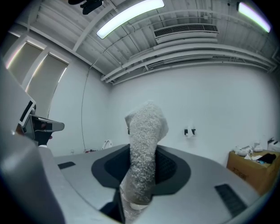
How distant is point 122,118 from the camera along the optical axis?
177.6 cm

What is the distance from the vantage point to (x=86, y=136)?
1.49 metres

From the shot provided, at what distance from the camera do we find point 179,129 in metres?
1.10

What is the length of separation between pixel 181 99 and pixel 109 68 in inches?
92.96

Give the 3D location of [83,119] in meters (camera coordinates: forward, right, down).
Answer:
(1.497, -1.487, 0.208)

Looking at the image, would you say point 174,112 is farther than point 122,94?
No

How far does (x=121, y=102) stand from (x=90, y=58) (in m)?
1.63

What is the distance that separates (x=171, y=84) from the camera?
1352 millimetres

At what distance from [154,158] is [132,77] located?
2105 mm

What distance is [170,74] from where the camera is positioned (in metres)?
1.42

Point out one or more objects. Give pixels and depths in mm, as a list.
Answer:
- white terry cloth (146, 130): 95 mm

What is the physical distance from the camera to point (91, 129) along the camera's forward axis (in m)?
1.64

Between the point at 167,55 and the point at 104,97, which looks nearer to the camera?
the point at 167,55

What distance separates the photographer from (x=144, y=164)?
7.6 cm

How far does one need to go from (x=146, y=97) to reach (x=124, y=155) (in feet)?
5.15

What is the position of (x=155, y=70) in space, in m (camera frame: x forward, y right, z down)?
(1.532, 0.400, -1.066)

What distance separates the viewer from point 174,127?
1.15m
